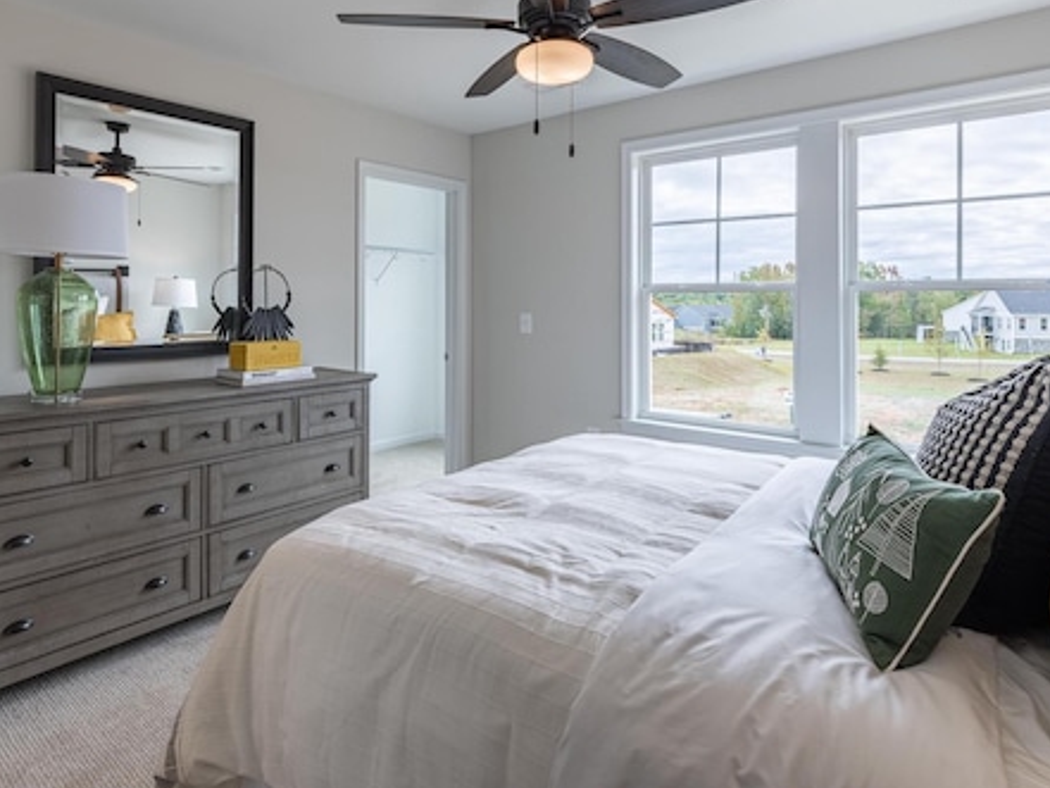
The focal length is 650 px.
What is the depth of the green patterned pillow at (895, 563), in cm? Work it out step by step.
Endpoints: (979, 488), (883, 670)
Actual size ≈ 31.1 cm
Apparent size = √((979 − 883)² + (670 − 488)²) = 206 px
Depth = focal length × actual size ÷ apparent size = 650 × 31.1 ÷ 206 = 98.1 cm
